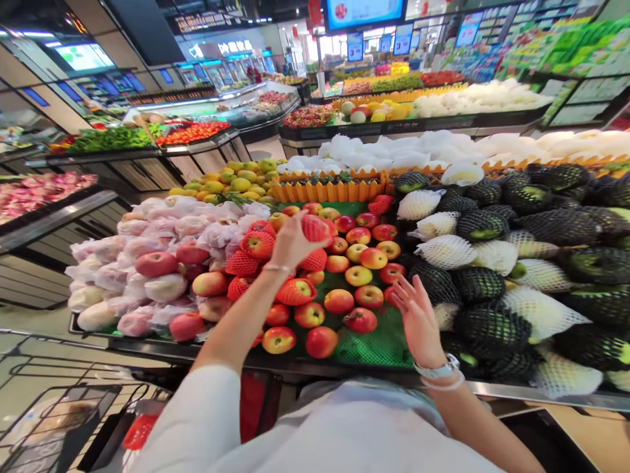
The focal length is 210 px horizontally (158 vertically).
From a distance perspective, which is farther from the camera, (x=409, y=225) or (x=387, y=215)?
(x=387, y=215)

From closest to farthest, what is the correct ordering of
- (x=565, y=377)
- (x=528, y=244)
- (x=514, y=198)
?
(x=565, y=377) < (x=528, y=244) < (x=514, y=198)

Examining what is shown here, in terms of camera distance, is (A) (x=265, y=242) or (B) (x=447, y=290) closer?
(B) (x=447, y=290)

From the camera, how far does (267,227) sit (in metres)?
0.58

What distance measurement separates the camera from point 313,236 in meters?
0.37

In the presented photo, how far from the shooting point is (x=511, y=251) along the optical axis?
16.17 inches

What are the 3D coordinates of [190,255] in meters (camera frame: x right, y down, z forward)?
(-0.339, 0.069, 0.577)

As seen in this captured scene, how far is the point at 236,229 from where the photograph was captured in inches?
23.17

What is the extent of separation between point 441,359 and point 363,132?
8.814 ft

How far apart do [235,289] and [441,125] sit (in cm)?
272.5

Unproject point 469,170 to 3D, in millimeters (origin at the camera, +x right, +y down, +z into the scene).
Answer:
(436, -245, 568)

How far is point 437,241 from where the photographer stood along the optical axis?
45.6cm

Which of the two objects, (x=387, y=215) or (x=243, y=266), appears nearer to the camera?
(x=243, y=266)

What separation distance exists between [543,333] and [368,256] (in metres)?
0.34

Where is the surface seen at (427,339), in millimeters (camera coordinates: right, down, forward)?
(160, 194, 283)

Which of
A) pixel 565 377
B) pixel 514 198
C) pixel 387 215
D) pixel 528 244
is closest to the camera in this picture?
pixel 565 377

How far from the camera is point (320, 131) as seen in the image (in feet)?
7.48

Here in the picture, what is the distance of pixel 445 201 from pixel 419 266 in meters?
0.23

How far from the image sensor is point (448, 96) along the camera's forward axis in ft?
6.74

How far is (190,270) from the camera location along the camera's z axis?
59.3 centimetres

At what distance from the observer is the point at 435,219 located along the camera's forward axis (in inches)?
19.14

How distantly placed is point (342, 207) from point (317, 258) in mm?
340

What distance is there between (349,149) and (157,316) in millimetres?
1003
